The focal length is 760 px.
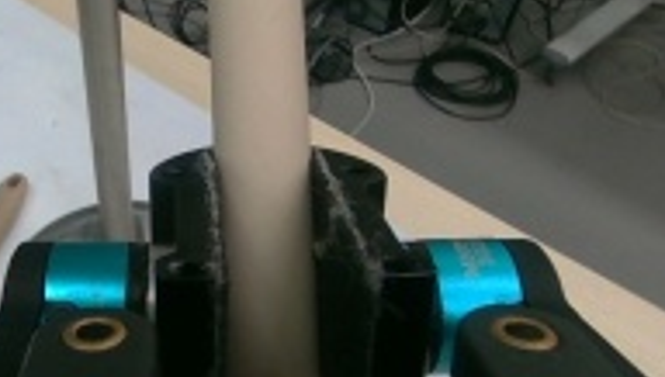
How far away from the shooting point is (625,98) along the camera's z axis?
70.21 inches

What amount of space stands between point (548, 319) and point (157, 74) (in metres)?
0.575

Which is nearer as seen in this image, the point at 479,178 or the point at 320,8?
the point at 479,178

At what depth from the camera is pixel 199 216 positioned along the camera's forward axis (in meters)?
0.089

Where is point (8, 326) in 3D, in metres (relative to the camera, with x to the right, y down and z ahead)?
(-0.034, 0.015, 0.074)

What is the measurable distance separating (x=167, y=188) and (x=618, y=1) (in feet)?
6.561

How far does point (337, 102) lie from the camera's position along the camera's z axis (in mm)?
1667

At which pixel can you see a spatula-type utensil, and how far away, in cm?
(261, 84), 10.2 cm

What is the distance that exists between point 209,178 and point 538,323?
0.148 feet

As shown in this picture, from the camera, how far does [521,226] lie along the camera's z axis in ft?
4.829

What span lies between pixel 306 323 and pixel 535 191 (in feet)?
4.884

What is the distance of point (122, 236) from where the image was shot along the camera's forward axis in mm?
412

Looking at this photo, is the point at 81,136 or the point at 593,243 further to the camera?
the point at 593,243

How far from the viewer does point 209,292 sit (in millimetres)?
76

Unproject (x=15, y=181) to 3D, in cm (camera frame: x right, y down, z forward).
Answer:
(-21.8, -0.5, 49.0)

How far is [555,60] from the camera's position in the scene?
5.789 feet

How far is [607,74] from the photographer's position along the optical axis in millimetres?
1848

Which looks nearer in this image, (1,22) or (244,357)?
(244,357)
